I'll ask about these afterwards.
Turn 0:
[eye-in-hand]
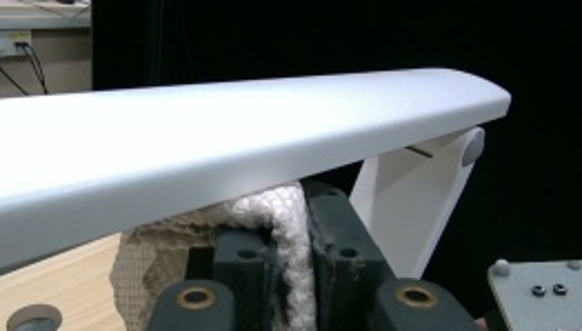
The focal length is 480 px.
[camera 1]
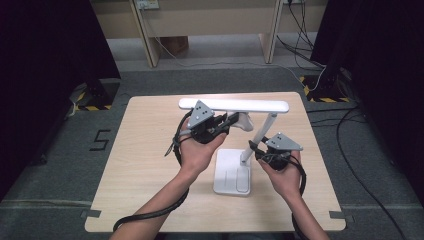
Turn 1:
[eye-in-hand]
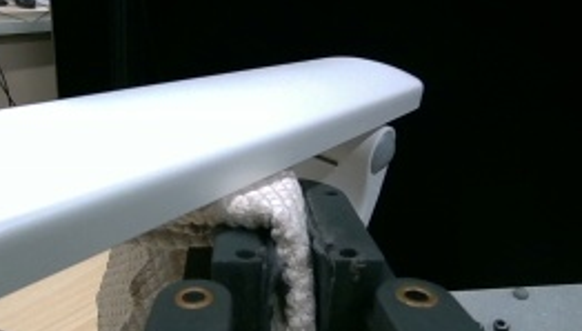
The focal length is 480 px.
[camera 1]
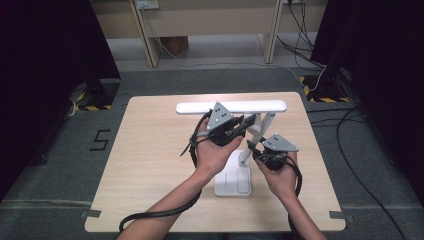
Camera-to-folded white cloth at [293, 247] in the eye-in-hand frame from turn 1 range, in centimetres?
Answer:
Around 8.7 cm.
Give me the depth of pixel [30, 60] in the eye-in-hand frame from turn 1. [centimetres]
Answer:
Looks like 152.2 cm.
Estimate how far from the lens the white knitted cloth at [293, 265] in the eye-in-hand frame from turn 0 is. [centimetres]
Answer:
8.7 cm or so.
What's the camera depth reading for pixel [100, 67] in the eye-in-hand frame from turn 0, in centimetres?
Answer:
It's roughly 142.3 cm from the lens.
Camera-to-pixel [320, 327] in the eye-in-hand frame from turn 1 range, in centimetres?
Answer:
Estimated at 8.3 cm.
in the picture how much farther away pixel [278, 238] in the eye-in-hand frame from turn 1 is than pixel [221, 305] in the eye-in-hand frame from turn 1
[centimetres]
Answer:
2.0 cm.
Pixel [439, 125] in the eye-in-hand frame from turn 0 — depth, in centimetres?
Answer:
It's about 14.5 cm away.
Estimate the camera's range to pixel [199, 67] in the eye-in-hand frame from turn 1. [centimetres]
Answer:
134.5 cm from the camera.
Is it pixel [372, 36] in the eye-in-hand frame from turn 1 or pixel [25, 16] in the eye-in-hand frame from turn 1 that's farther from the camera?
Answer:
Pixel [25, 16] in the eye-in-hand frame from turn 1 is the more distant one.
